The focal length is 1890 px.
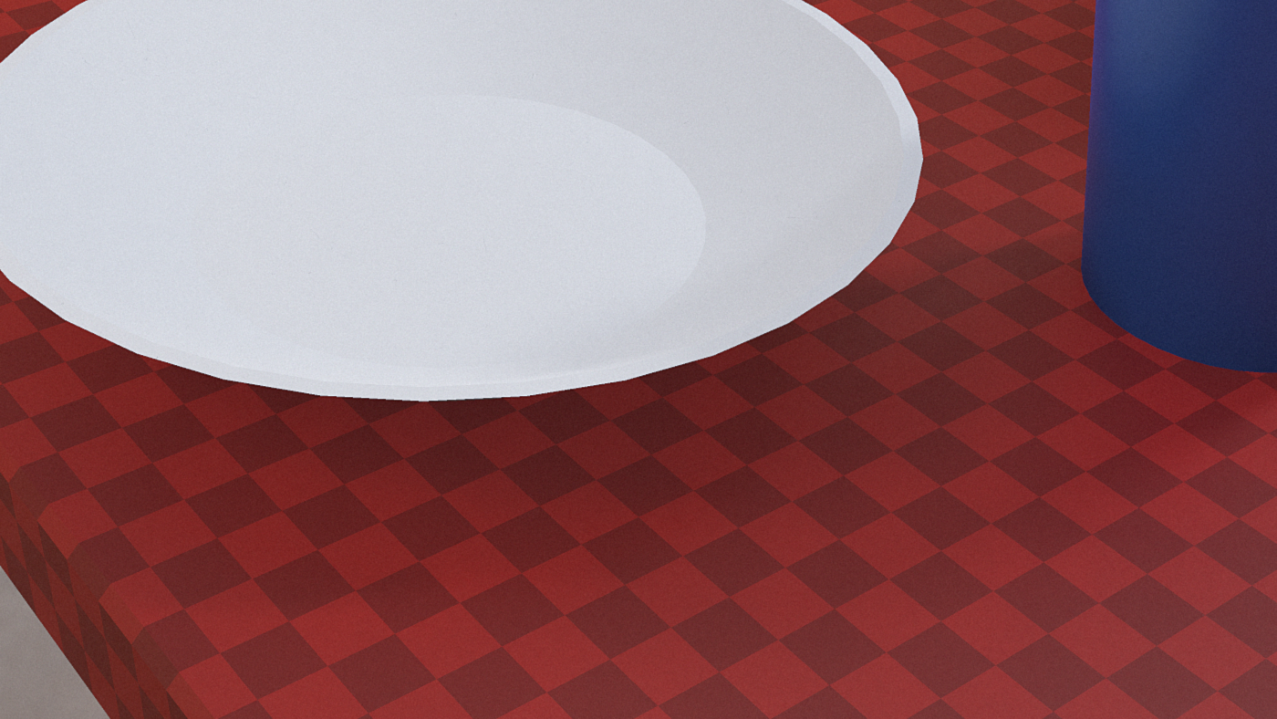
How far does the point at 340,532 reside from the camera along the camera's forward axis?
258mm

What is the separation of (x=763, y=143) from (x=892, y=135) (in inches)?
1.12

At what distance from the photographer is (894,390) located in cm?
28.9

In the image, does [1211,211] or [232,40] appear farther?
[232,40]

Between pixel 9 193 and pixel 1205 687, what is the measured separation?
18.7 centimetres

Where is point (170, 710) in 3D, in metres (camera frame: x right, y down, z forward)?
(-0.059, 0.044, 0.238)

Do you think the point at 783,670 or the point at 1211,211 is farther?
the point at 1211,211

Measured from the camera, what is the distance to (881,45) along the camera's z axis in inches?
15.10

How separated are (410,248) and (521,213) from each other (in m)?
0.021

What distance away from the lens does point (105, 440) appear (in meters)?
0.273

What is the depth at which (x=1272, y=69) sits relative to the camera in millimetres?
260

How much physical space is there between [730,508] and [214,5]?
14.9 cm

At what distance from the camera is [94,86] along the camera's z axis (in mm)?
323

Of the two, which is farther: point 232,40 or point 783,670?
point 232,40

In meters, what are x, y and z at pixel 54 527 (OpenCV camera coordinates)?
(-0.080, 0.023, 0.259)

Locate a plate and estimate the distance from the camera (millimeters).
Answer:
(445, 184), 326 millimeters

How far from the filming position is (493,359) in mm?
285

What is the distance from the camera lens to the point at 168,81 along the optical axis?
33.3cm
